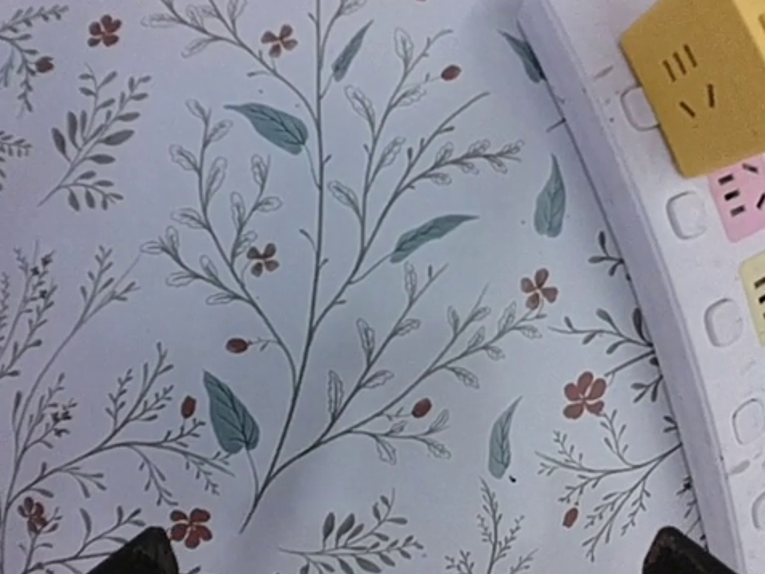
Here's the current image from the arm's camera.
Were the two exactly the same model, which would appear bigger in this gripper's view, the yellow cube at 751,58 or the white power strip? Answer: the yellow cube
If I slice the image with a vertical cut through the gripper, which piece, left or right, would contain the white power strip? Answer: right
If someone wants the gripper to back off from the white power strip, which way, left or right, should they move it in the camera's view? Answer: left
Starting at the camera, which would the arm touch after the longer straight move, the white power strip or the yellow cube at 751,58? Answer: the white power strip
